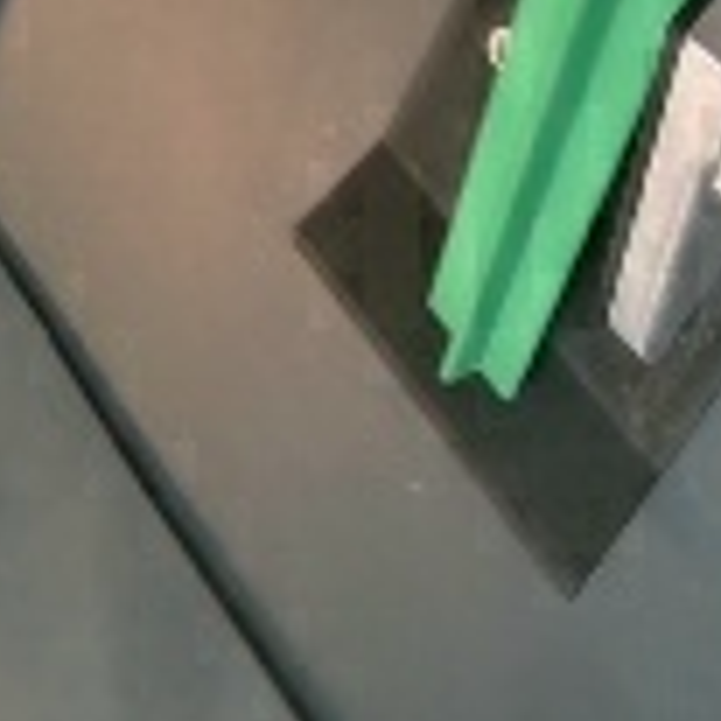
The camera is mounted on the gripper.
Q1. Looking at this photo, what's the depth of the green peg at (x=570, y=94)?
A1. ~24.7 centimeters

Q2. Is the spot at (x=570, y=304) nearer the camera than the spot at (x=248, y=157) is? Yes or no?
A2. Yes

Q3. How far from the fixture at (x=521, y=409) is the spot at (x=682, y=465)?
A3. ~5.0 centimeters

